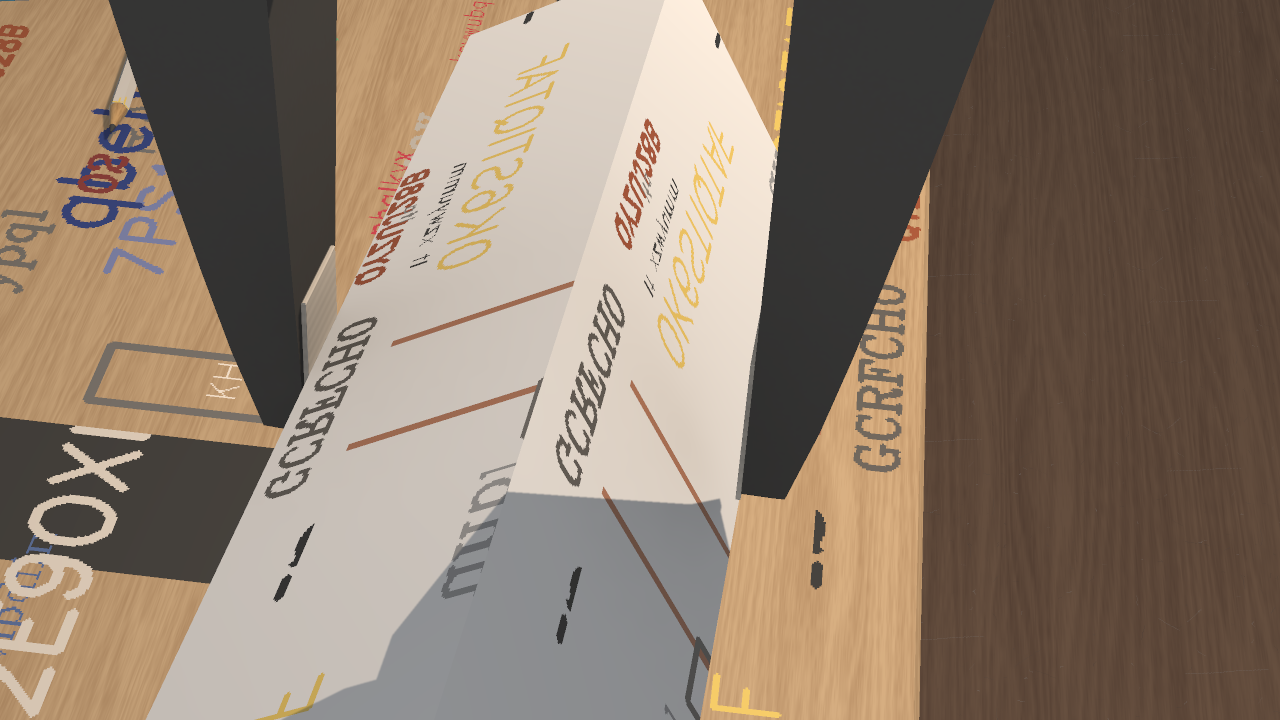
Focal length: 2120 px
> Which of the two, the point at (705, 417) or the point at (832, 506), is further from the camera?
the point at (832, 506)
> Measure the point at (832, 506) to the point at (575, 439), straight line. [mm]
510 mm
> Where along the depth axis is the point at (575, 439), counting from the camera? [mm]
251 mm
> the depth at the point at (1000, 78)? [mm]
2187 mm
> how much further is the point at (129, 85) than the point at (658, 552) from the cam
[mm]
641 mm
